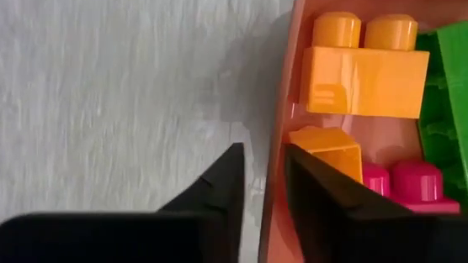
Which half of the photo, right or left, would you crop off to get rid of the green block near column 463, row 95?

right

To widen the gap between the small orange block near column 328, row 144 and the green block near column 463, row 95 by moving only the small orange block near column 328, row 144, should it be shoved left or right in the image?

left

Sliding the small orange block near column 328, row 144 straight sideways out of the frame, which way is the shorter trip, left or right?

right

